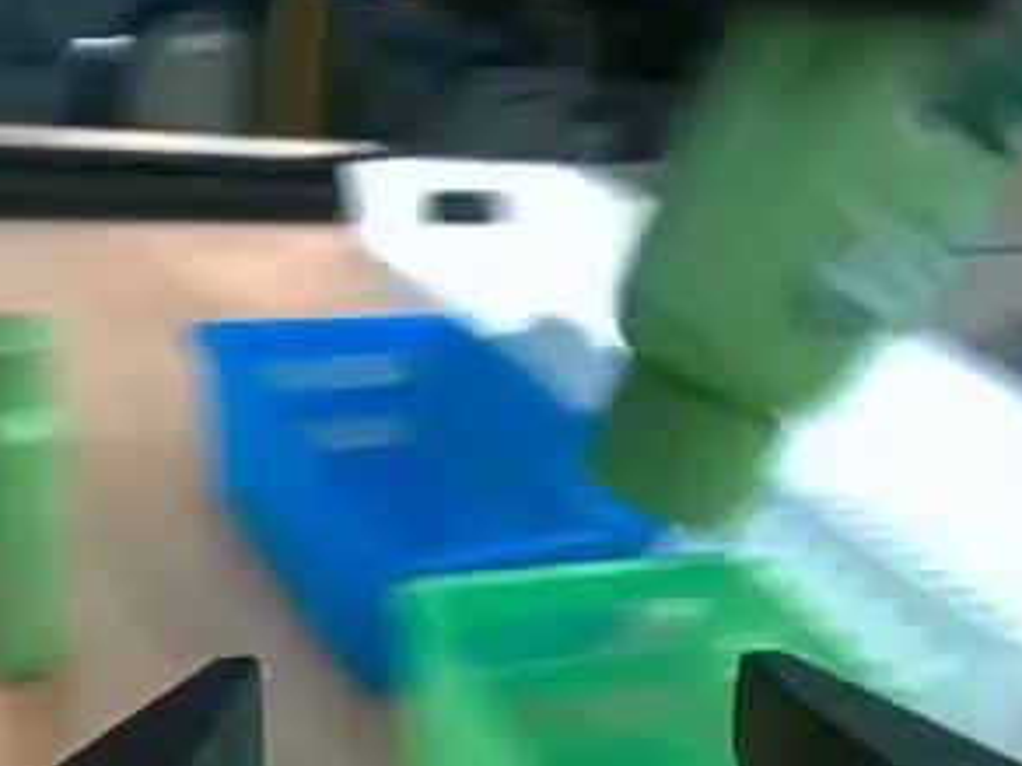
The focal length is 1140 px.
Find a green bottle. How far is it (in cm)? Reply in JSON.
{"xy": [12, 452], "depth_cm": 27.5}
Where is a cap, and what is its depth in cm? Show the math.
Location: (680, 445)
Opposite edges: (604, 419), (757, 489)
Span in the image = sqrt((757 - 604)^2 + (489 - 419)^2) = 168 px
Physical span ≈ 2.0 cm
Depth = focal length * physical span / span in the image = 1140 * 2.0 / 168 = 13.6 cm
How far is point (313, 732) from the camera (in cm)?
31.5
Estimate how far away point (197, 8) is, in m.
3.13
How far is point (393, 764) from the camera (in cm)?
31.1
